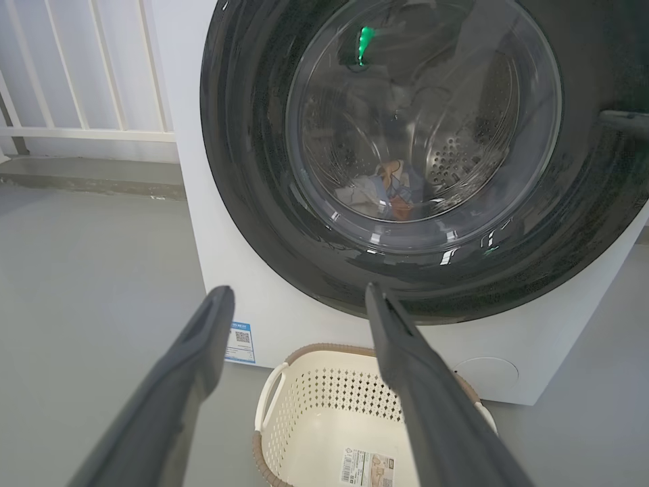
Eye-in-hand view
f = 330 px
> Compute the depth of the washing machine door located at (256, 170) in camera coordinates. I need it in centimetres.
Approximately 38.1cm.
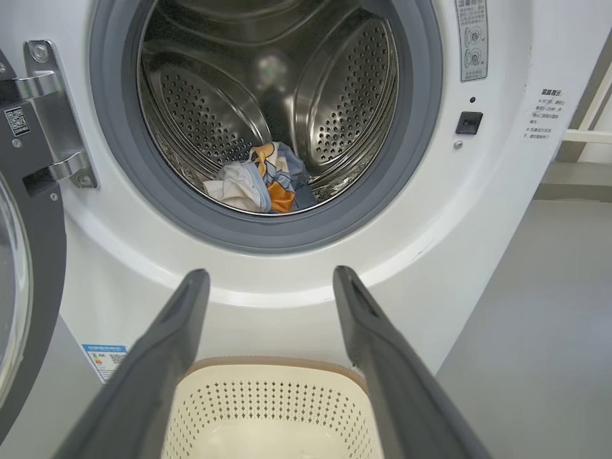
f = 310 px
> Compute the depth of the drum located at (344, 95) in camera coordinates. I need it in centimetres.
Approximately 55.2cm.
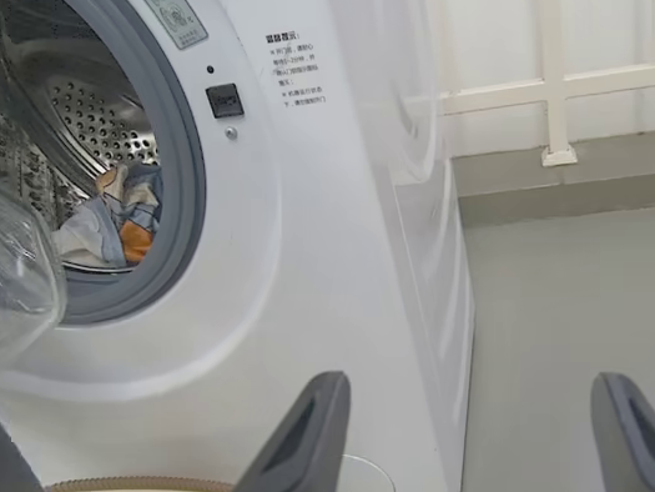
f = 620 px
> Compute the depth of the machine located at (349, 217) in camera coordinates. I need it in centimetres.
Approximately 43.8cm.
